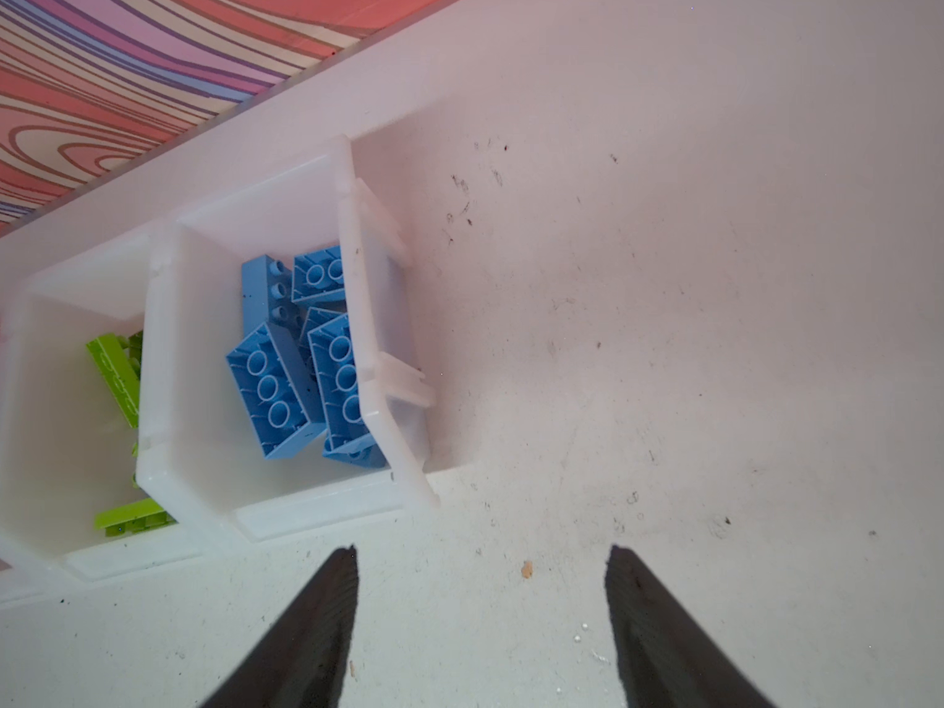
Question: If a grasp were aimed at the exact centre of this view, on which side of the blue brick at (279, 392) would the gripper close, right or left?
Answer: right

Question: Does dragging the blue brick at (279, 392) leftward take it away from the middle of the image?
Answer: yes

